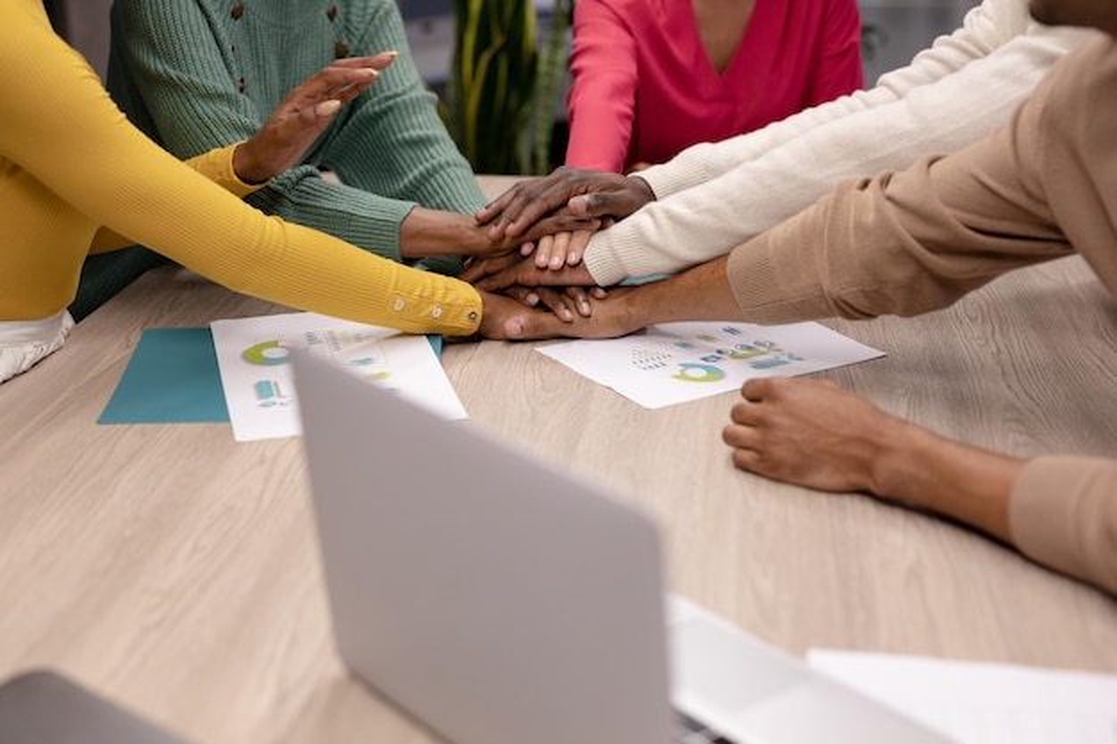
| length estimate for the teal colored paper at pixel column 175, row 379 | 0.27 meters |
| the paper with pie chart at pixel column 707, row 359 real-world length | 0.29 meters |
